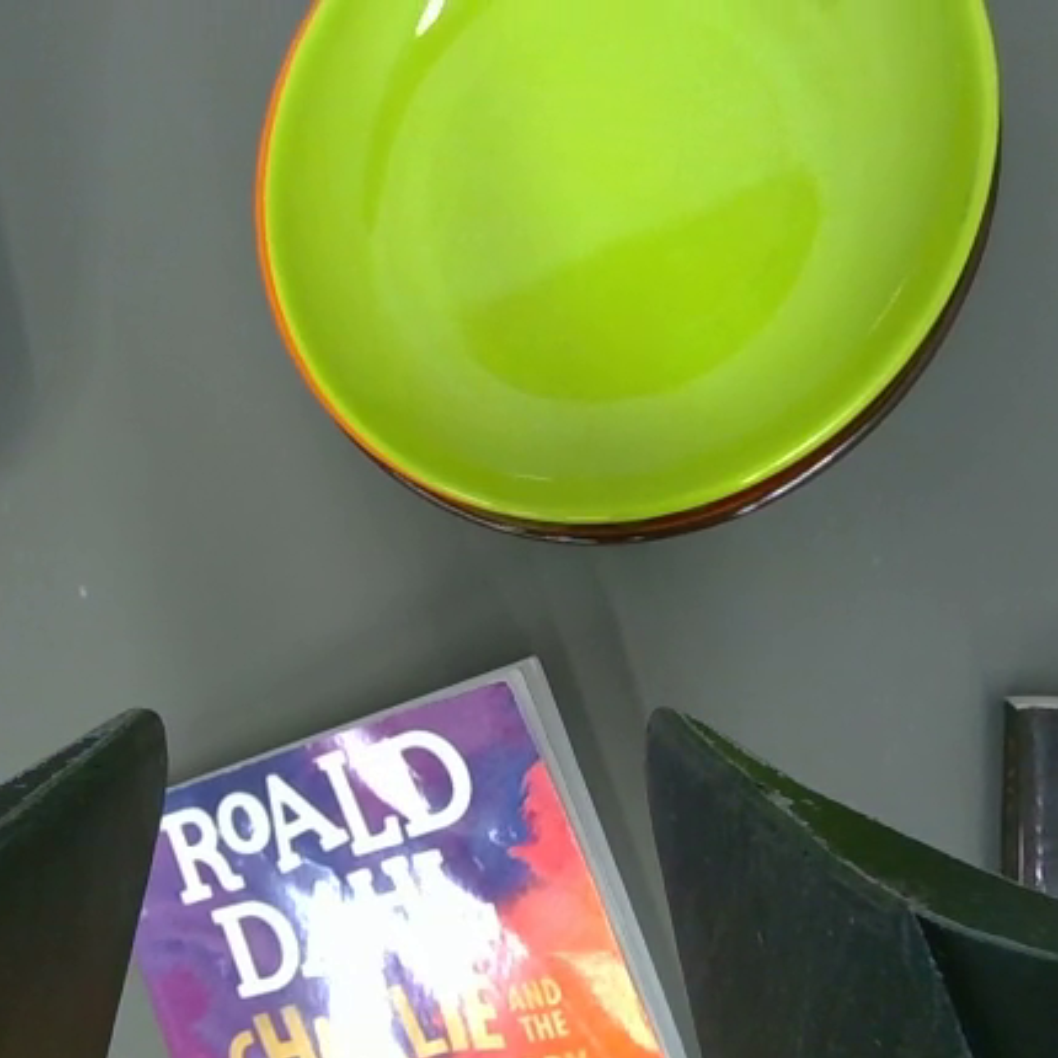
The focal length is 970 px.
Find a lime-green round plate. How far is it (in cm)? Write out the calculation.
Pixel: (606, 257)
Endpoints: (264, 265), (970, 265)
Size in the image = 970 - 264 = 706 px
Actual size ≈ 14.8 cm
Distance from the camera = focal length × actual size / size in the image = 970 × 14.8 / 706 = 20.3 cm
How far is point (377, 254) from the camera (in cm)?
22.9
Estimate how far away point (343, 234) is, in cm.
22.8
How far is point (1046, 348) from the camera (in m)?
0.206
